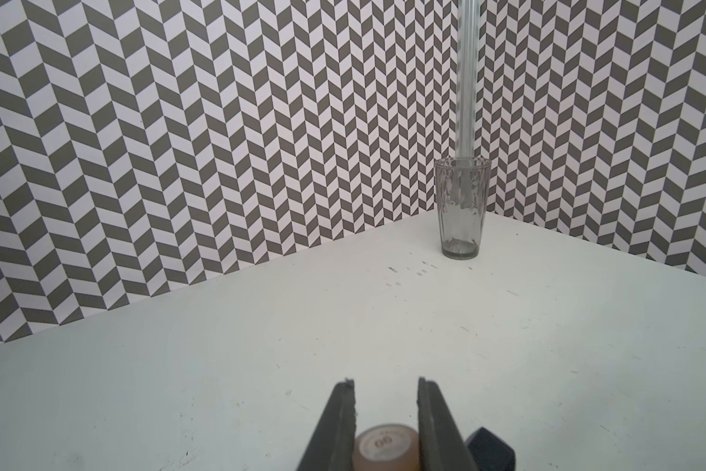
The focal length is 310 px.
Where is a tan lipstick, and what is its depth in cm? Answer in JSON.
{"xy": [387, 449], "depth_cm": 7.2}
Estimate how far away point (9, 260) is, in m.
0.376
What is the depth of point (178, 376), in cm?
30.1
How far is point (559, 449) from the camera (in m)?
0.217
